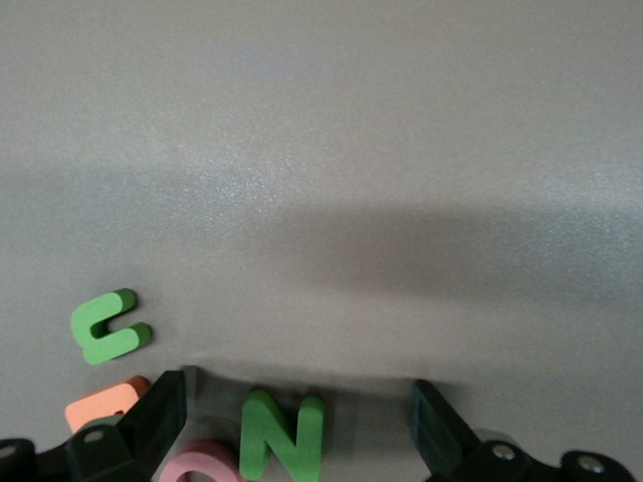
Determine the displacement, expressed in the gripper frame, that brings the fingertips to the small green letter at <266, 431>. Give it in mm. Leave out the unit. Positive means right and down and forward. -10, 2, -26
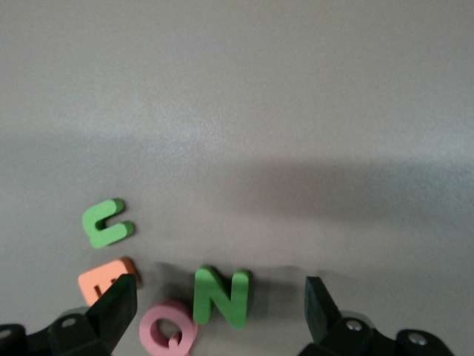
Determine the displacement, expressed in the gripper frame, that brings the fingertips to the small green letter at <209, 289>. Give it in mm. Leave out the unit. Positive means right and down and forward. -6, -4, -8
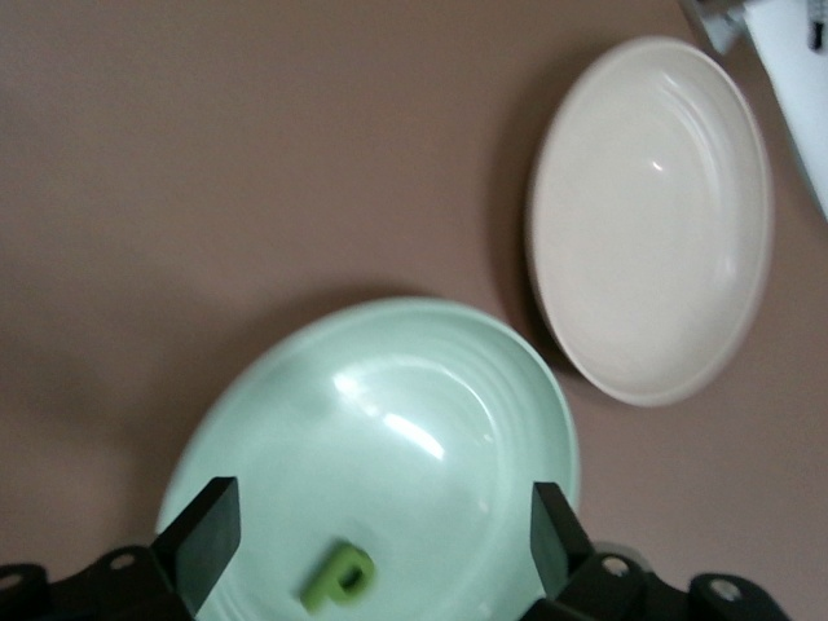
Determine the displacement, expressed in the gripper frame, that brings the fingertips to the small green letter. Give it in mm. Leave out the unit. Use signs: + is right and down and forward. -24, 63, 57
